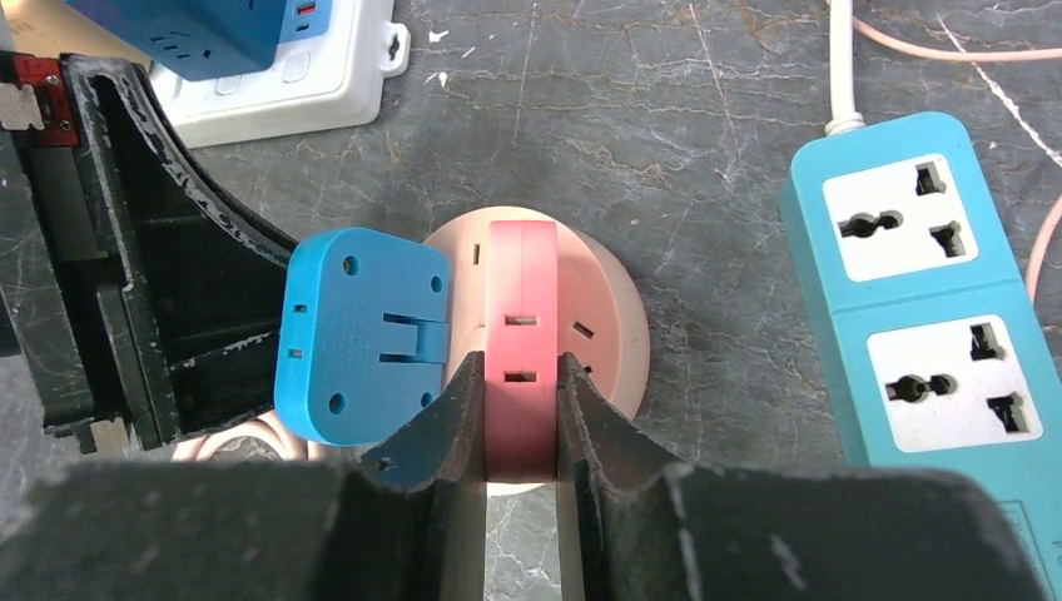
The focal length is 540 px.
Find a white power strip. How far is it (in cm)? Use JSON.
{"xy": [318, 90], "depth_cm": 24.7}
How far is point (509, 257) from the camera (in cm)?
12.5
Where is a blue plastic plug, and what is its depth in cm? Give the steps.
Pixel: (366, 294)
Opposite edges: (353, 443), (376, 231)
Apparent size = √((376 − 353)² + (443 − 231)²) = 213 px
Physical size ≈ 6.2 cm
Depth = focal length × physical size ÷ apparent size = 540 × 6.2 ÷ 213 = 15.7 cm
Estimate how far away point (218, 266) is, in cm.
15.1
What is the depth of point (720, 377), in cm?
19.6
